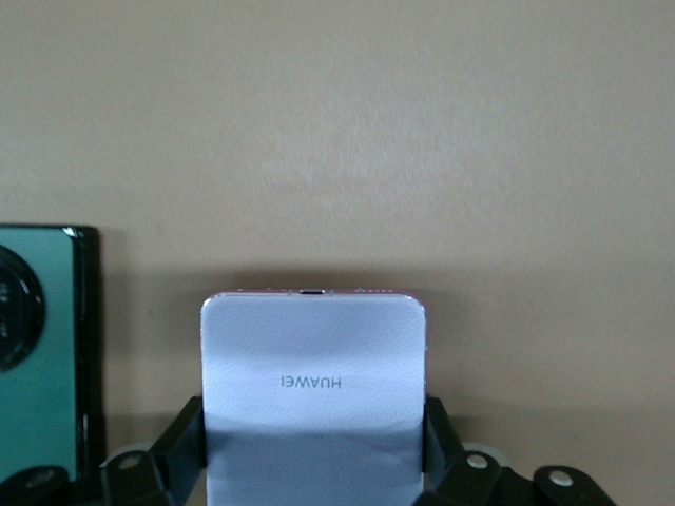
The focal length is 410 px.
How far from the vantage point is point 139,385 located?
0.153 m

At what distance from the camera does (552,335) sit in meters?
0.150

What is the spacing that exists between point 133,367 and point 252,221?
0.071 metres

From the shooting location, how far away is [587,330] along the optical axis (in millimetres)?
150

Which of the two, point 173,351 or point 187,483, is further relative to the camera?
point 173,351

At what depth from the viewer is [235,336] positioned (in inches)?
5.21

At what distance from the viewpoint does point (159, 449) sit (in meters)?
0.117

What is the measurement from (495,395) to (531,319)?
0.103 feet

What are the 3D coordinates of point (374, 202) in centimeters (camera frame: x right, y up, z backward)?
(1.2, 2.0, -14.7)

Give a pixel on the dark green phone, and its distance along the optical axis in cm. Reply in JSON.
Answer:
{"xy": [42, 359], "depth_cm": 14.0}

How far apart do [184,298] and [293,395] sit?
2.15 inches

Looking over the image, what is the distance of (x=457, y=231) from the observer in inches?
5.81

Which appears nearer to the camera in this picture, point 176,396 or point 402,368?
point 402,368

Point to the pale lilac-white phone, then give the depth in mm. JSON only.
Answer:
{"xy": [314, 391], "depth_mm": 132}

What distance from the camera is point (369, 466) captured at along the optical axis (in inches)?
5.24

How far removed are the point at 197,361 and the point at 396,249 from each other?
3.31 inches

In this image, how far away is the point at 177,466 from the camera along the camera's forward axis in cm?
12.2

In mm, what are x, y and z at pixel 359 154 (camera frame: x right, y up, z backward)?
(7, 37, -146)
